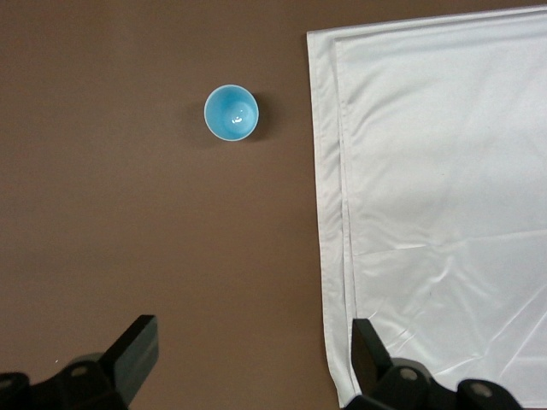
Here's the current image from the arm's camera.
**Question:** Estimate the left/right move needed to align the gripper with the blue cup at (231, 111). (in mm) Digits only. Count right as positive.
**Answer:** -63

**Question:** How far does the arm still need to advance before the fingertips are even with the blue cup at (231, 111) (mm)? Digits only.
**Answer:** 385

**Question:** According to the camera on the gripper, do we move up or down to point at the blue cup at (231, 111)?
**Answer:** up

